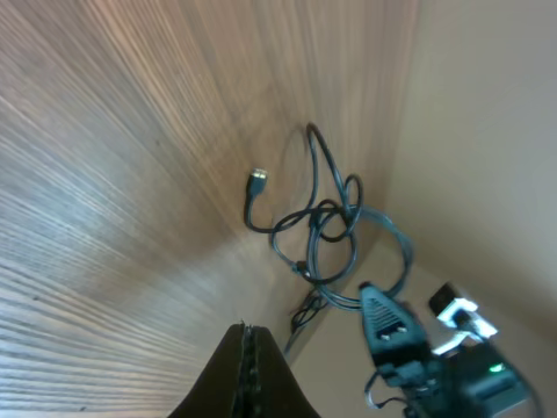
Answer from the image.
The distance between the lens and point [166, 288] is 34.0 centimetres.
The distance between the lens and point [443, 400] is 45.3 centimetres.
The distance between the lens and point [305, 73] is 35.4 centimetres.
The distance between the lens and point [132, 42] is 19.5 centimetres.
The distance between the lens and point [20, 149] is 17.3 centimetres.
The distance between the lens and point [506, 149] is 61.7 centimetres.
